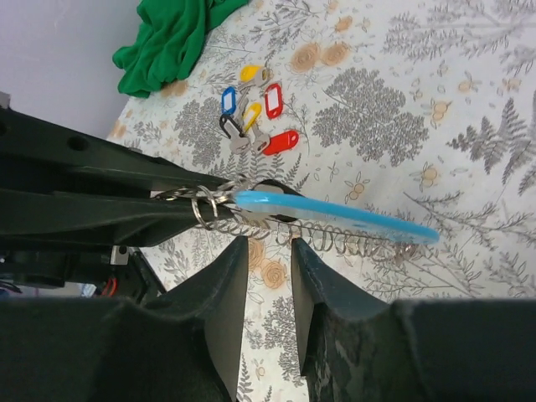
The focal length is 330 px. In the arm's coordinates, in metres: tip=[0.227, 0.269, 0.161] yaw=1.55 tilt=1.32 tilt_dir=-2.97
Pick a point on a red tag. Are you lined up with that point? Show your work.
Red tag: pixel (286, 141)
Spot straight below the gripper: (385, 284)
Offset right in the picture ≈ -0.087 m
Offset up in the picture ≈ 0.163 m
Picture right, in the arm's axes = (cos(yaw), sin(yaw)) = (cos(1.55), sin(1.55)) = (0.021, 1.000)
Picture up, in the arm's axes = (-sin(yaw), cos(yaw)) = (-1.000, 0.021)
Move = offset right * picture right + offset up * picture up = -0.087 * (0.021, 1.000) + 0.163 * (-1.000, 0.021) = (-0.165, -0.084) m
New position = tip + move = (0.227, 0.269) + (-0.165, -0.084) = (0.062, 0.185) m
Distance to move = sqrt((-0.165)^2 + (-0.084)^2) = 0.185 m
Lined up (within 0.02 m)? 0.185 >= 0.02, so no
